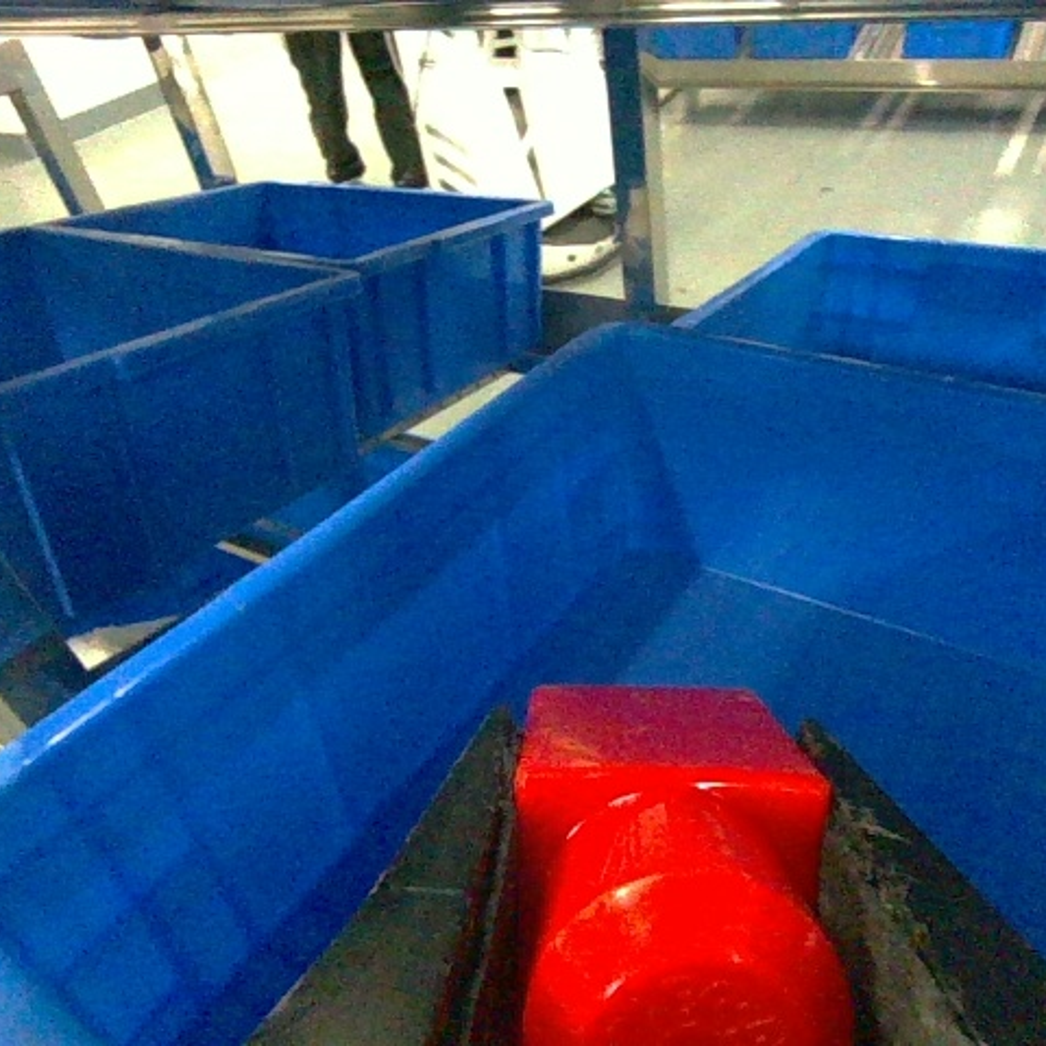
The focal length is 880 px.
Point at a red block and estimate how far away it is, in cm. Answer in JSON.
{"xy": [674, 807], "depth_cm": 8.1}
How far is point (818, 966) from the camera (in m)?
0.064
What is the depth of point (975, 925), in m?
0.067
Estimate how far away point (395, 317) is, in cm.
81.6
